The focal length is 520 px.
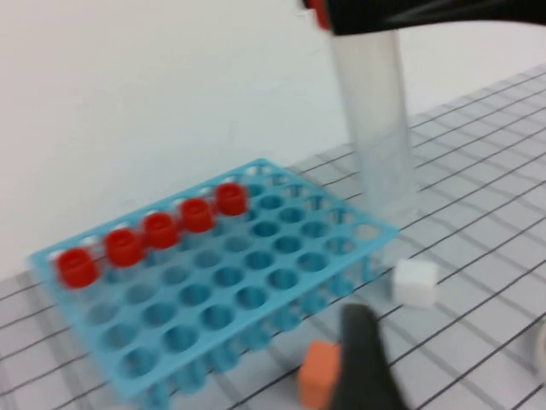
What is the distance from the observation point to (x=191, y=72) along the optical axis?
0.547 metres

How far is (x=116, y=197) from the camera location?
1.857ft

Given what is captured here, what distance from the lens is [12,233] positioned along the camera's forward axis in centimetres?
52.2

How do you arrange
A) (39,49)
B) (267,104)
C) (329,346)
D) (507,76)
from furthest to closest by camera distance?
(507,76), (267,104), (39,49), (329,346)

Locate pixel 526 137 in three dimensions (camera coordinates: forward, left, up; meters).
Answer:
(0.713, -0.344, 0.100)

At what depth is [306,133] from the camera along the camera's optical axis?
0.679m

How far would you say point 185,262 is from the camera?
1.415ft

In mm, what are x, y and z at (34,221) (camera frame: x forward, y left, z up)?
(528, 242, -11)

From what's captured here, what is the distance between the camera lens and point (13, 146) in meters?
0.484

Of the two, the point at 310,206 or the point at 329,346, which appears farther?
the point at 310,206

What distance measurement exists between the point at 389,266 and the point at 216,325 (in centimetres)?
18.8

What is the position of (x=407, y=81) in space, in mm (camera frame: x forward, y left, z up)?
(755, -192, 186)

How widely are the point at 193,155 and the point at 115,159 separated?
89mm

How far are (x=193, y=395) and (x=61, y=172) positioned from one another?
26.4cm

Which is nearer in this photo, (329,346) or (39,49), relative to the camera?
(329,346)

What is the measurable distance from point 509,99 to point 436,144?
0.674ft

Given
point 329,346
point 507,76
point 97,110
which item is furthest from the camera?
point 507,76

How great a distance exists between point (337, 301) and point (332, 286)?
1.4cm

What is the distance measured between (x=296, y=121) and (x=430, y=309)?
1.005 ft

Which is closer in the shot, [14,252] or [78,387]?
[78,387]

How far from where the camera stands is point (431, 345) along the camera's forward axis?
41.8 cm

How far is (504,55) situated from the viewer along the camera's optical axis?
2.840 feet

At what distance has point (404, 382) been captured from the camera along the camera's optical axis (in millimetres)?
391
